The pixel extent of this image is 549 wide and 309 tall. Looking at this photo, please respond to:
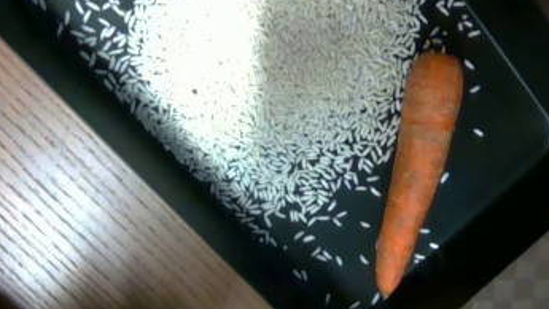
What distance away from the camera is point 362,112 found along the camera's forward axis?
27.1cm

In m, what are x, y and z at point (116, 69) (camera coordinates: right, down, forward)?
(-0.077, -0.042, 0.256)

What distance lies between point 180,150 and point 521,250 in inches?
7.24

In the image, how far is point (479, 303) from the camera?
0.980ft

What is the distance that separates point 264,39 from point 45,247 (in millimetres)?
156

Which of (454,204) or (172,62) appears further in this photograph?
(454,204)

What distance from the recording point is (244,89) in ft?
0.865

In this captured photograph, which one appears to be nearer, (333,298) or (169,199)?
(169,199)

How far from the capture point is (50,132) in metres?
0.261

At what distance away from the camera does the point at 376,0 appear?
262 millimetres

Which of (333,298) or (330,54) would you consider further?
(333,298)

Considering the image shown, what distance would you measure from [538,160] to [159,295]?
22.4 cm

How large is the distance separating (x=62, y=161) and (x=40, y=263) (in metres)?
0.056

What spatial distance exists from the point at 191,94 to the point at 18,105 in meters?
0.085

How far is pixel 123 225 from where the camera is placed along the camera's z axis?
0.896 ft

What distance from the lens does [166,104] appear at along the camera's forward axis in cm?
26.1

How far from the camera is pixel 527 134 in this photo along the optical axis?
284 millimetres

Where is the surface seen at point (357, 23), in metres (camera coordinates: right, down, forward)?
(0.042, -0.067, 0.263)

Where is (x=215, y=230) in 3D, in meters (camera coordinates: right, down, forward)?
(-0.030, 0.039, 0.266)

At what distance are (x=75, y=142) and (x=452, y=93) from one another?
0.188 metres

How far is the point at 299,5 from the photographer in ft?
0.850
